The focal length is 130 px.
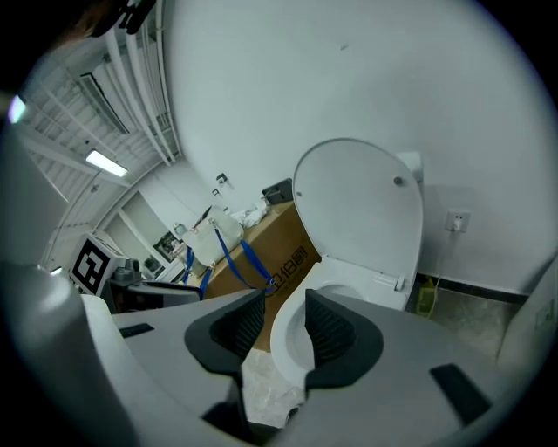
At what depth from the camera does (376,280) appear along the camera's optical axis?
343mm

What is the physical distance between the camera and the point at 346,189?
28.1cm

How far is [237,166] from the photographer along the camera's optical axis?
1.135m

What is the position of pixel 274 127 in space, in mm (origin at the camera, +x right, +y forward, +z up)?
(-33, 568, 493)

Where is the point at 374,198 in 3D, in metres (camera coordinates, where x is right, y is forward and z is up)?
(0.194, 0.238, 0.059)

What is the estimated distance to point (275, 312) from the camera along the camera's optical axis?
59.1 cm

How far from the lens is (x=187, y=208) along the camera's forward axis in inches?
118.99

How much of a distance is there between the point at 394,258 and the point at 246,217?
696 mm

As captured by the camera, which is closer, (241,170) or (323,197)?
(323,197)

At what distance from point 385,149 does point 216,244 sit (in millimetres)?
609

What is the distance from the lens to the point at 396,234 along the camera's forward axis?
0.238m

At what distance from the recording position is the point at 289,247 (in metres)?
0.599

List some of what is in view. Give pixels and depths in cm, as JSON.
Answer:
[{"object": "cardboard box", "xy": [282, 249], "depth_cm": 57.8}]

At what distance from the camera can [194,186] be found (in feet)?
9.948

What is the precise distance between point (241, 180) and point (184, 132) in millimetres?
1513

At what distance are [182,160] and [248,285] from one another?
12.778 ft

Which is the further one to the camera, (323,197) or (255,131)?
(255,131)

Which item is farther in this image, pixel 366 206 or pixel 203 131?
pixel 203 131
